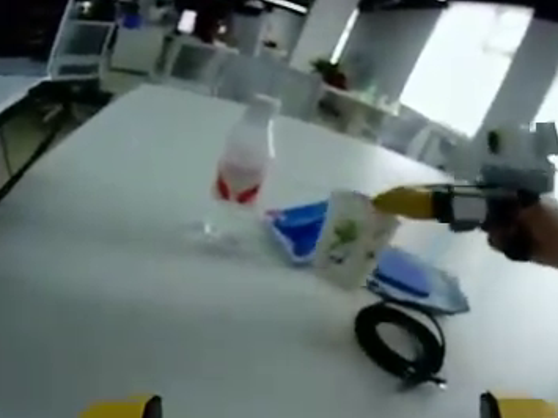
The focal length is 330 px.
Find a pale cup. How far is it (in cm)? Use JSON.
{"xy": [349, 236], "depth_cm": 30.7}
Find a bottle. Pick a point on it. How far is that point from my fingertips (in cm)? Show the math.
Where the fingertips would meet: at (303, 385), depth ≈ 12.4 cm
Bottle: at (242, 170), depth ≈ 32.6 cm
Forward = object depth - fingertip depth = 32.6 - 12.4 = 20.2 cm
Right of the fingertips ≈ -6.5 cm
Down from the fingertips ≈ -13.8 cm
Straight-line distance = sqrt(forward^2 + right^2 + down^2) = sqrt(20.2^2 + (-6.5)^2 + (-13.8)^2) = 25.3 cm
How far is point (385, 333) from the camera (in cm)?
36.8
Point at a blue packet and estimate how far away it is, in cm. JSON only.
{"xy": [299, 230], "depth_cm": 42.5}
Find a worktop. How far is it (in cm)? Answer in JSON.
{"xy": [168, 390], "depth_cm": 22.0}
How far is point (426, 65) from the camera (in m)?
3.760
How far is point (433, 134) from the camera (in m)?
2.964
